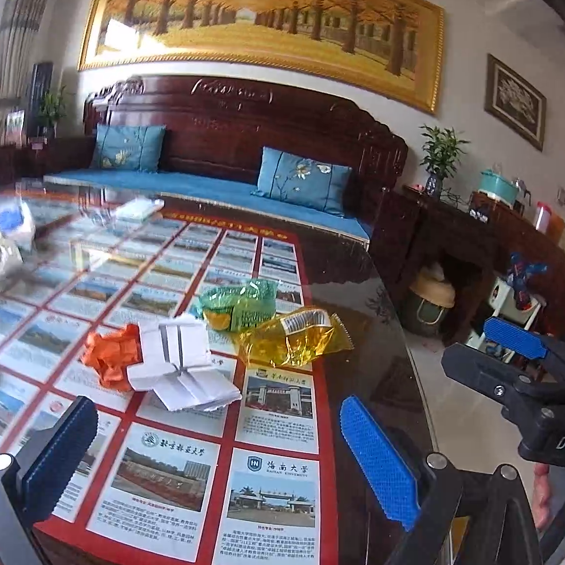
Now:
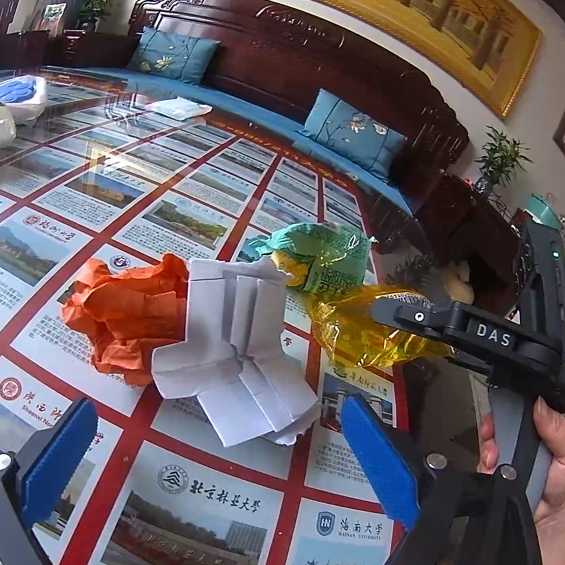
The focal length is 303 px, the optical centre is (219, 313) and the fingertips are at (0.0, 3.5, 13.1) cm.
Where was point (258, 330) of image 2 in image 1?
[187, 354]
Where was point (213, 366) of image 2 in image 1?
[162, 376]
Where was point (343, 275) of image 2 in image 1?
[259, 313]
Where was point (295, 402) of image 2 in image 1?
[216, 390]
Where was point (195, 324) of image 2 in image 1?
[147, 354]
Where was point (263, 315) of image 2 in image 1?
[189, 346]
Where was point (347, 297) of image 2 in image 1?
[259, 326]
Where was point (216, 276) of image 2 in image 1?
[155, 328]
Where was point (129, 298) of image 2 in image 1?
[112, 346]
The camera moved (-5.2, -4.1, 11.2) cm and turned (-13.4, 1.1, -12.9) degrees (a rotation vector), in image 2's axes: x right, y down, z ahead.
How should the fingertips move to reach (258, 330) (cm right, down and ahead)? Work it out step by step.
Same point in image 1: (187, 354)
Lens distortion: small
With the camera's turn undone = (187, 354) rotated by (13.4, -1.1, 12.9) degrees = (181, 275)
Parallax in x = 181 - 258 = -77 px
Pixels from centre = 181 - 219 = -38 px
Depth = (focal length * move right - pixels from centre * move ahead) / parallax = (303 * (-5.2) - (-38) * 11.2) / (-77) = (-1575.6 - (-425.6)) / (-77) = -1150 / (-77) = 14.9 cm
Right of the camera = (x - centre x) * depth / focal length = (258 - 219) * 14.9 / 303 = 1.9 cm
Down from the camera = (y - centre y) * depth / focal length = (330 - 313) * 14.9 / 303 = 0.8 cm
From the fingertips = (right, down, depth) - fingertips = (1.9, 0.8, 14.9) - (0.0, 3.5, 13.1) = (1.9, -2.7, 1.8) cm
If I closed now, would that point be between the fingertips? no
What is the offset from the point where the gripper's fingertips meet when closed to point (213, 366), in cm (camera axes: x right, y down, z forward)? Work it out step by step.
Same point in image 1: (162, 376)
Lens distortion: small
With the camera's turn undone = (162, 376) rotated by (13.4, -1.1, 12.9) degrees = (152, 290)
Parallax in y = 290 - 366 = -76 px
Pixels from centre = 290 - 313 = -23 px
Depth = (focal length * move down - pixels from centre * move ahead) / parallax = (303 * (-4.1) - (-23) * 11.2) / (-76) = (-1242.3 - (-257.6)) / (-76) = -984.7 / (-76) = 13.0 cm
Right of the camera = (x - centre x) * depth / focal length = (213 - 219) * 13.0 / 303 = -0.3 cm
Down from the camera = (y - centre y) * depth / focal length = (366 - 313) * 13.0 / 303 = 2.3 cm
From the fingertips = (right, down, depth) - fingertips = (-0.3, 2.3, 13.0) - (0.0, 3.5, 13.1) = (-0.3, -1.2, -0.1) cm
If I closed now, would that point be between the fingertips? maybe
